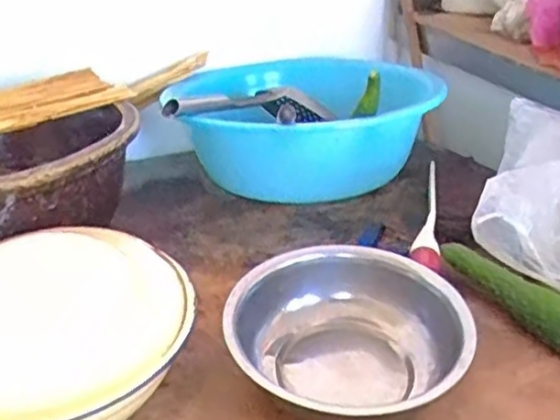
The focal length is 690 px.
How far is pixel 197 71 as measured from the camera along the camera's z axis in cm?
103.2

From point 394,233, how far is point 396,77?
0.308 metres

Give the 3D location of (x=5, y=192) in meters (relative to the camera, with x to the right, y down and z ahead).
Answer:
(-0.243, -0.016, 0.608)

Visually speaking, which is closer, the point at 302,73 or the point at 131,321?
the point at 131,321

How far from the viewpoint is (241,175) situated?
34.94 inches

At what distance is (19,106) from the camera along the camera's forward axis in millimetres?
808

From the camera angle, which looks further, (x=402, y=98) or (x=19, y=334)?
(x=402, y=98)

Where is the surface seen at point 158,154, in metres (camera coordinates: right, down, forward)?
(-0.199, -0.090, 1.125)

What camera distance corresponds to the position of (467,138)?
3.965 ft

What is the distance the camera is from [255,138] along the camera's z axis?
0.808 meters

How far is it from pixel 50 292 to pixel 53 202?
0.120 metres

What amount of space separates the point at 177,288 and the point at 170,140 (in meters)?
0.535

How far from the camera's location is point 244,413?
56.1cm

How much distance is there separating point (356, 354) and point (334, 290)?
0.062 meters

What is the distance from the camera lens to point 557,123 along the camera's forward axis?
0.793 metres

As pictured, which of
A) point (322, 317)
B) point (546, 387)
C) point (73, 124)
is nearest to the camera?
point (546, 387)

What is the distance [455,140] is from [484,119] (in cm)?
13.0

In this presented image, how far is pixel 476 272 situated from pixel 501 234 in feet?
0.264

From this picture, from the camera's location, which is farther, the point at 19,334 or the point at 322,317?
the point at 322,317

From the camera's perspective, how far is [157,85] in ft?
3.365

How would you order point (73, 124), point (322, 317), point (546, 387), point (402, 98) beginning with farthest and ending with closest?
1. point (402, 98)
2. point (73, 124)
3. point (322, 317)
4. point (546, 387)

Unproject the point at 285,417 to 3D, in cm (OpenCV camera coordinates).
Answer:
(0.4, 16.8, 55.9)

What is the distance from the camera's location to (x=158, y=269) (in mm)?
598
